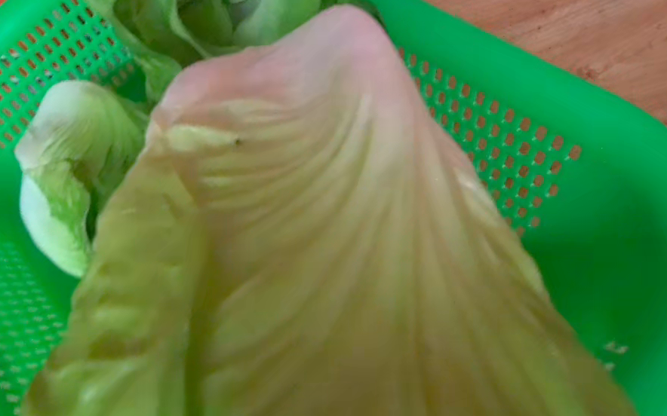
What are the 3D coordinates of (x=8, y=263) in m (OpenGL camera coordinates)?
(-0.201, -0.032, -0.289)

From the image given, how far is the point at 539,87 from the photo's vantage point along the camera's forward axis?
0.220 m

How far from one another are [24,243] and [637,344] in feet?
1.096

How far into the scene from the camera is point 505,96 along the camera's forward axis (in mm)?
230

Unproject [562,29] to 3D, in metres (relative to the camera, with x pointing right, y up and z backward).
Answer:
(0.144, 0.108, -0.349)

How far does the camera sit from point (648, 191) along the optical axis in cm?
20.1

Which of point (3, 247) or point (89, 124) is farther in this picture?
point (3, 247)

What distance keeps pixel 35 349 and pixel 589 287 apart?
26.1 cm

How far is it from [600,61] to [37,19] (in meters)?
0.355

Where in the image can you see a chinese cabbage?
[340, 304]

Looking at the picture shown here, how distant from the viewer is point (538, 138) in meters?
0.232

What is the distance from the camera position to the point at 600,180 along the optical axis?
219 mm

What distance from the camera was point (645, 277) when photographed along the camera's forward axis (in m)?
0.199

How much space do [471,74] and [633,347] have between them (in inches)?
4.63

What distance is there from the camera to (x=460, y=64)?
0.236 m

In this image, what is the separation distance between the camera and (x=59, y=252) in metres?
0.244
